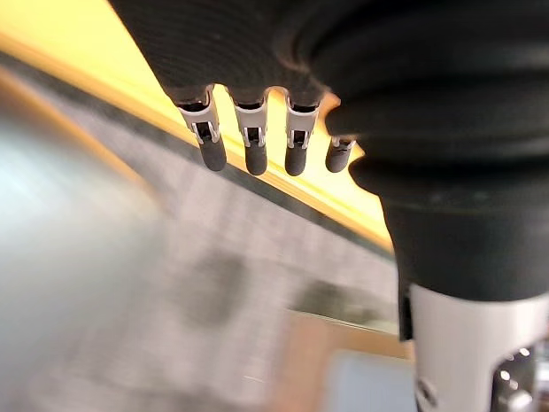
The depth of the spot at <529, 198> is 4.7 centimetres.
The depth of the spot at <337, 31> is 5.6 centimetres.
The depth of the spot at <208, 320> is 54.0 centimetres.
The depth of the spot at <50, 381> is 41.1 centimetres.
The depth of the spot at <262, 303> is 60.8 centimetres.
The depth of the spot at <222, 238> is 58.2 centimetres.
